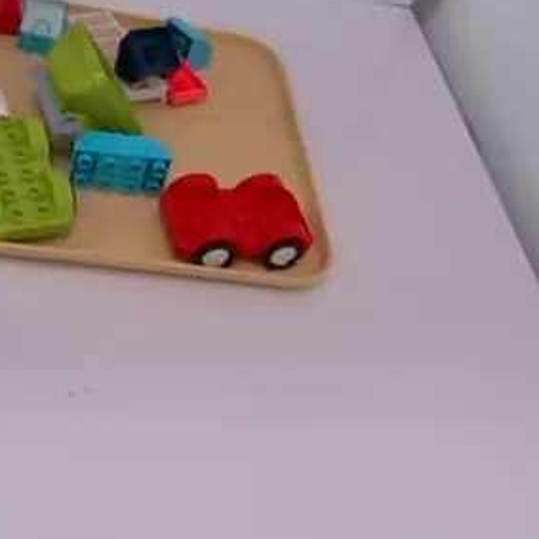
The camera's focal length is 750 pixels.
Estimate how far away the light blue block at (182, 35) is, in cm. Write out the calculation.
Actual size ≈ 4.6 cm
Endpoints: (168, 20), (209, 62)
Size in the image = √((209 - 168)² + (62 - 20)²) = 59 px
Depth = focal length × actual size / size in the image = 750 × 4.6 / 59 = 58.5 cm
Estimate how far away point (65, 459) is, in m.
0.377
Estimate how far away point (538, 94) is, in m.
0.609
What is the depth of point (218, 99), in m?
0.581
